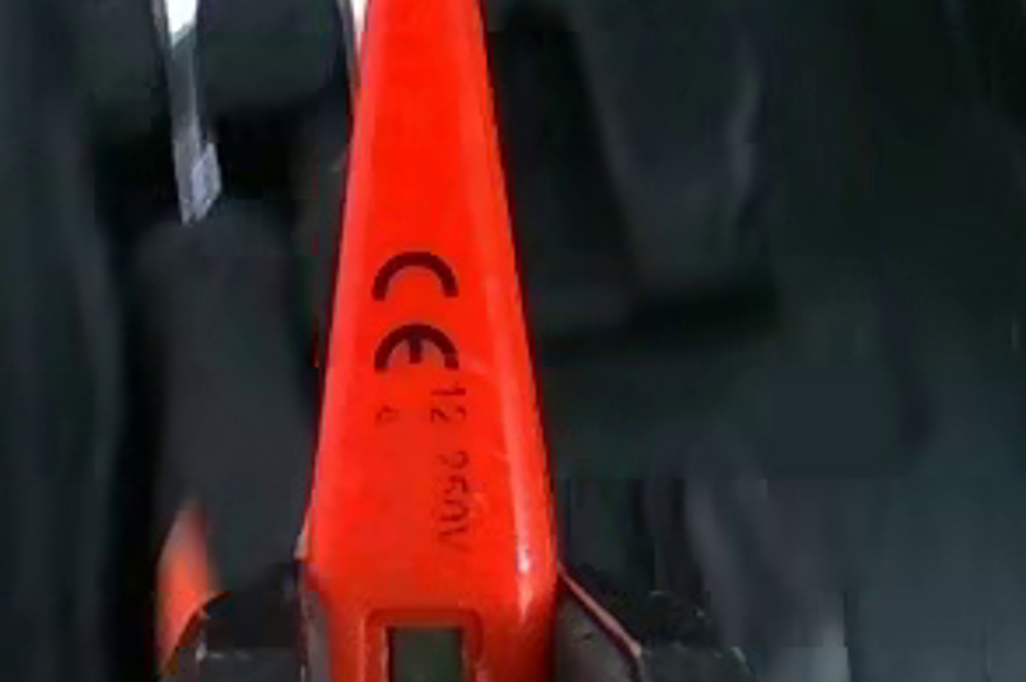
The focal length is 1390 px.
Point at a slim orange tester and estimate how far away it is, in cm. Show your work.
Location: (411, 606)
Edges: (306, 593), (555, 592)
Size in pixels = √((555 − 306)² + (593 − 592)²) = 249 px
Physical size ≈ 1.6 cm
Distance from the camera = focal length × physical size ÷ size in pixels = 1390 × 1.6 ÷ 249 = 8.9 cm
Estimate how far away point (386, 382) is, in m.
0.095
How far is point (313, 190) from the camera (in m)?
0.171
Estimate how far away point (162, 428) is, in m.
0.165
